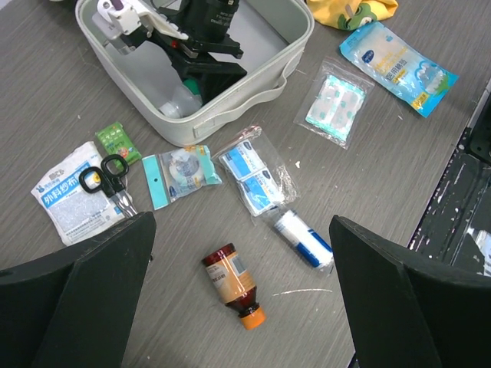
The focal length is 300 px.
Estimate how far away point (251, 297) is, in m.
0.353
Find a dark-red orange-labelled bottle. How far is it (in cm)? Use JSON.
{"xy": [232, 280], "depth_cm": 35.0}
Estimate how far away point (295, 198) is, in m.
0.422
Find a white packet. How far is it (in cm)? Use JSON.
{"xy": [80, 215], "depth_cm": 38.0}
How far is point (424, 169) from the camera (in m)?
0.449
